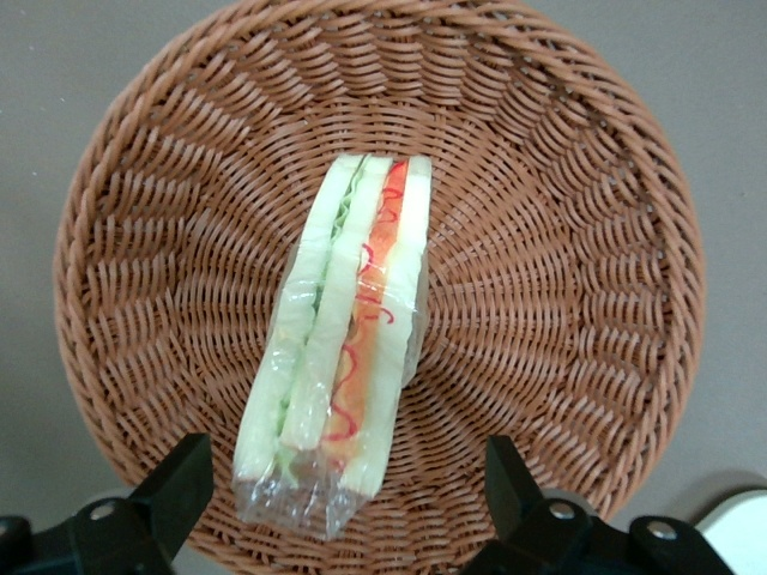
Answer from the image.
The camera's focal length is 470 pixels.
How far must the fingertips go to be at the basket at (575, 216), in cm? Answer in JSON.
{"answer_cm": 15.7}
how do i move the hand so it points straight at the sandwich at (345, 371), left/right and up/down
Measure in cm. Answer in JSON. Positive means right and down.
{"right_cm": -0.2, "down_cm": -2.7}
